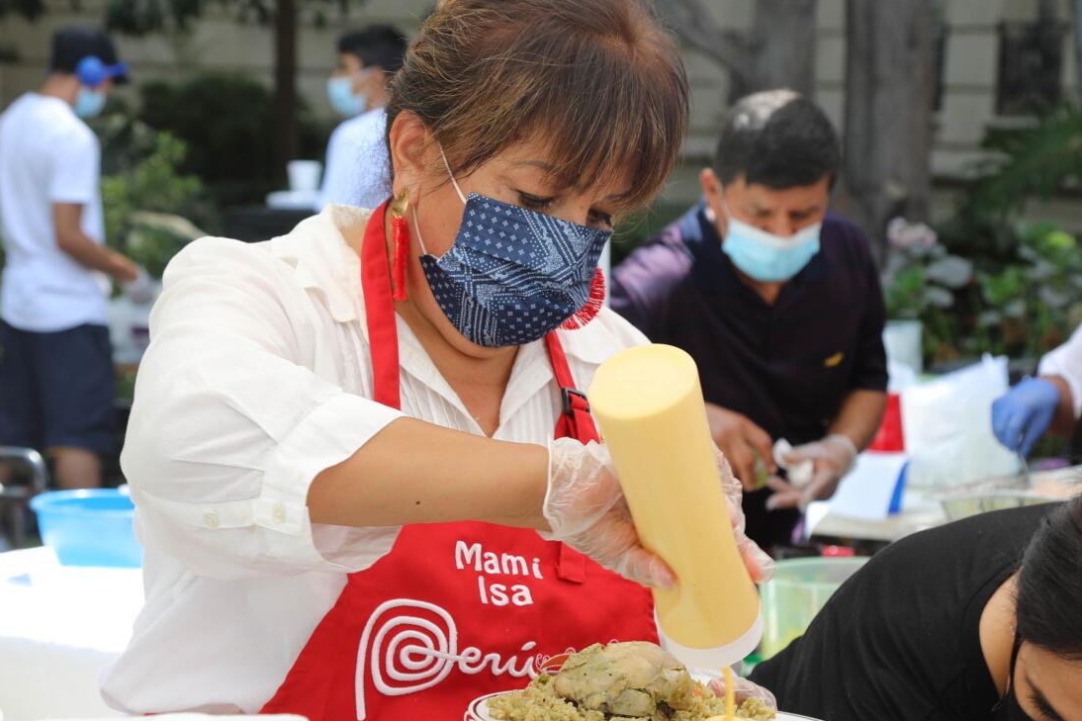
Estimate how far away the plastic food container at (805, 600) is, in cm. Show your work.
Endpoints: (856, 556), (763, 661)
Actual size: about 23.5 cm
Size in pixels = sqrt((856 - 763)^2 + (661 - 556)^2) = 140 px
Focal length: about 1730 px
Distance = focal length * actual size / size in pixels = 1730 * 23.5 / 140 = 290.4 cm
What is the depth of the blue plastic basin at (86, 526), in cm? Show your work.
Endpoints: (29, 507), (134, 507)
Actual size: about 18.8 cm
Size in pixels = 134 - 29 = 105 px
Distance = focal length * actual size / size in pixels = 1730 * 18.8 / 105 = 309.8 cm
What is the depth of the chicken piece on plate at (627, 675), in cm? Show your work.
Endpoints: (550, 681), (690, 681)
Actual size: about 12.2 cm
Size in pixels = 690 - 550 = 140 px
Distance = focal length * actual size / size in pixels = 1730 * 12.2 / 140 = 150.8 cm
